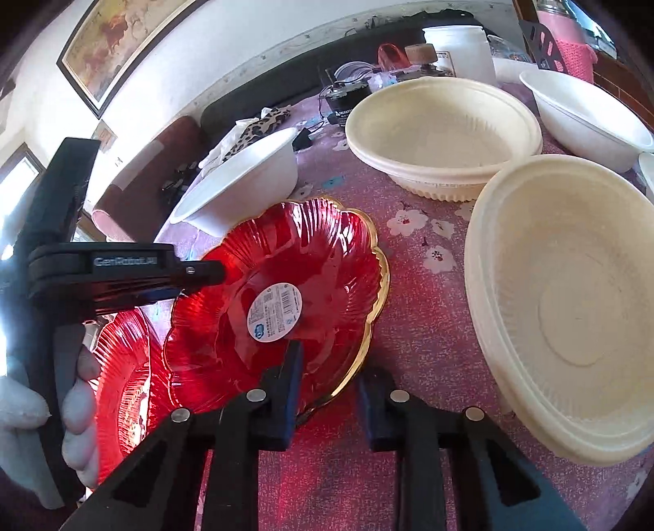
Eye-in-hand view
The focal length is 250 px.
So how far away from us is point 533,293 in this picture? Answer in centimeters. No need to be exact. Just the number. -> 10
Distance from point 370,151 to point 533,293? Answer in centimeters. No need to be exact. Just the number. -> 12
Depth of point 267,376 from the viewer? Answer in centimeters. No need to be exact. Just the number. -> 9
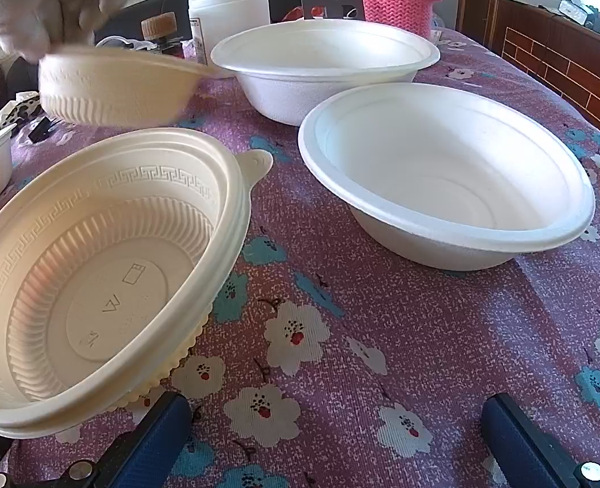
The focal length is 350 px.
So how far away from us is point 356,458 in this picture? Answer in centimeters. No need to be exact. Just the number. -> 9
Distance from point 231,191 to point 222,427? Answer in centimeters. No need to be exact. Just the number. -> 8
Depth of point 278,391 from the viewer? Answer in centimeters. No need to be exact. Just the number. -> 11
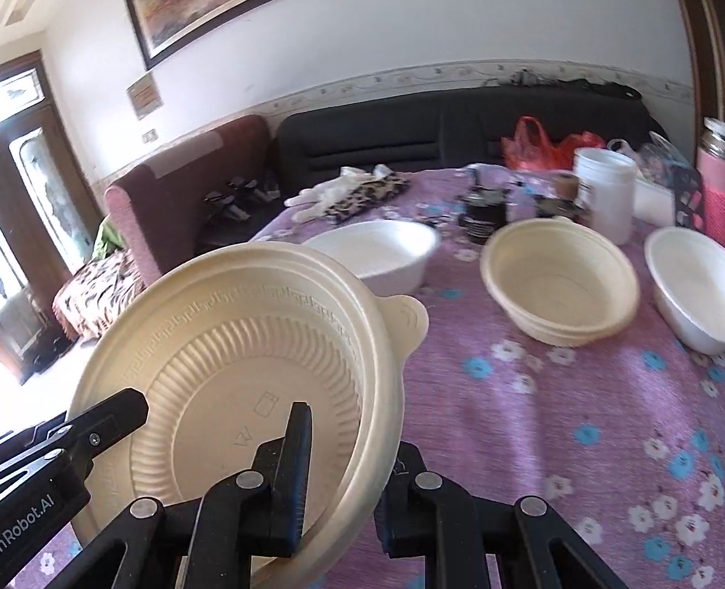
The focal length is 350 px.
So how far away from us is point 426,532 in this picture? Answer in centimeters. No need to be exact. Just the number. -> 6
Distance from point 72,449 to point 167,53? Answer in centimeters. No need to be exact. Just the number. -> 246
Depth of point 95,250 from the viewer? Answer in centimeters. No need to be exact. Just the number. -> 215
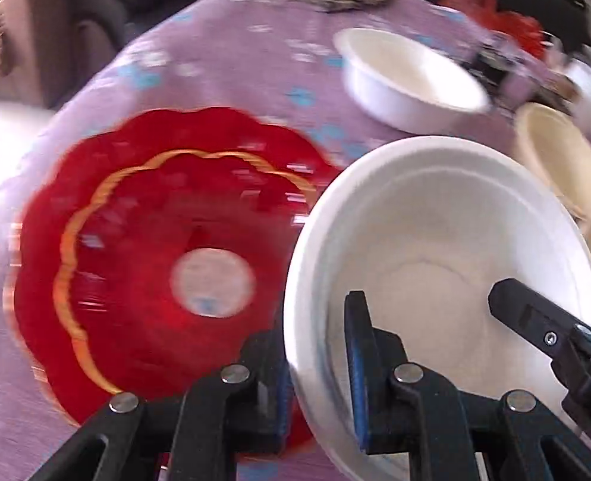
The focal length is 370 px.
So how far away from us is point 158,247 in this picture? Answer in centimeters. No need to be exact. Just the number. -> 21
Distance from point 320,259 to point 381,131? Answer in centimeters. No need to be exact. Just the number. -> 24
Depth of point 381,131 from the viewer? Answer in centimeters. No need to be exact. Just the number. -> 32
